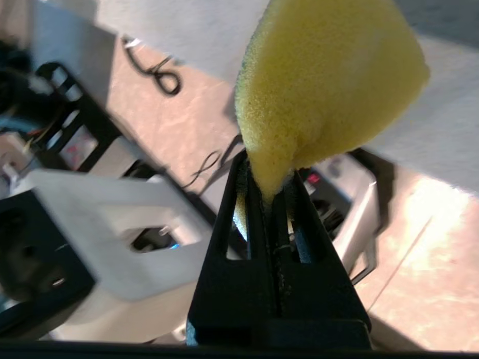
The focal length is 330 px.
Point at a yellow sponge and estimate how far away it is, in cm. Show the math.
Location: (335, 74)
Endpoints: (237, 116), (403, 17)
Span in the image = √((403 - 237)² + (116 - 17)²) = 193 px
Physical span ≈ 6.1 cm
Depth = focal length × physical span / span in the image = 330 × 6.1 / 193 = 10.4 cm
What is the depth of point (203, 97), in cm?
157.2
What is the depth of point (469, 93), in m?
0.256
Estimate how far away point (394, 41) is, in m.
0.105
